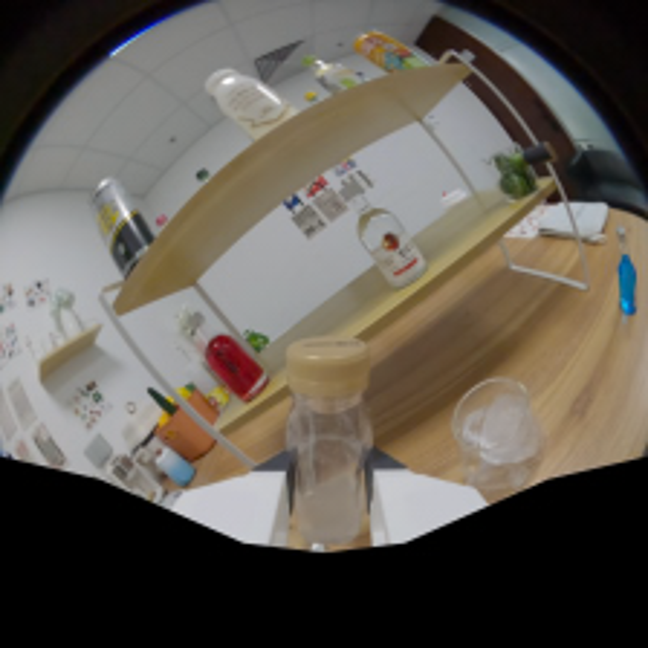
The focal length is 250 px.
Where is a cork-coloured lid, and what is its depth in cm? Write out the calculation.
Location: (328, 365)
Opposite edges: (287, 367), (368, 367)
Size in the image = 368 − 287 = 81 px
Real size ≈ 3.1 cm
Depth = focal length × real size ÷ size in the image = 250 × 3.1 ÷ 81 = 9.6 cm
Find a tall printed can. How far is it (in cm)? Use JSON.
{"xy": [125, 229], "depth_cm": 17.9}
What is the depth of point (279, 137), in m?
0.151
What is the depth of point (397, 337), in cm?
49.5
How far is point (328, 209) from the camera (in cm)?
185.6
